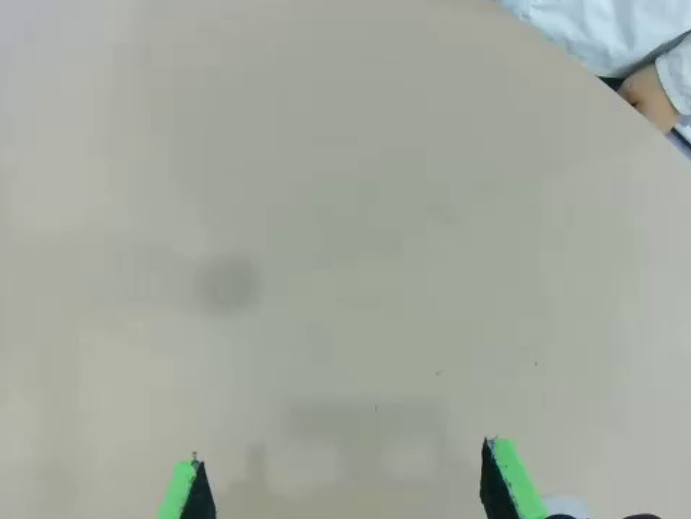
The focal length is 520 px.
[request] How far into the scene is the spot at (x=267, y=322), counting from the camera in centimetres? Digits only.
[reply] 25.6
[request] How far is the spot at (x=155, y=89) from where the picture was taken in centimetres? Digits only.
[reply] 28.6
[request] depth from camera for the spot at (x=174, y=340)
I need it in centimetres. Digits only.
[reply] 25.6
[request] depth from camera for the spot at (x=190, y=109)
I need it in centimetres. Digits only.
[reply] 28.2
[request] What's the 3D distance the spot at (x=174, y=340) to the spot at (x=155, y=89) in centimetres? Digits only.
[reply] 14.7
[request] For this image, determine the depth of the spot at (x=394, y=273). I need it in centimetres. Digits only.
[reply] 25.9
